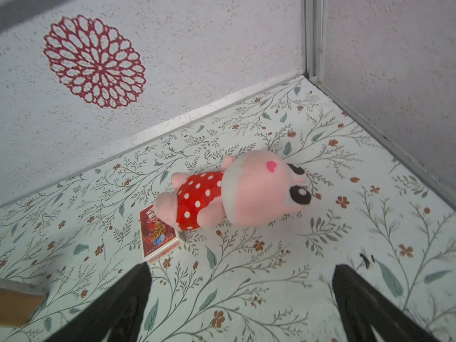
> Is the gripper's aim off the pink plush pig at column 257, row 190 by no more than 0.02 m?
No
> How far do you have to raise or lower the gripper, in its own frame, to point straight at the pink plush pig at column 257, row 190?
Down 0.034 m
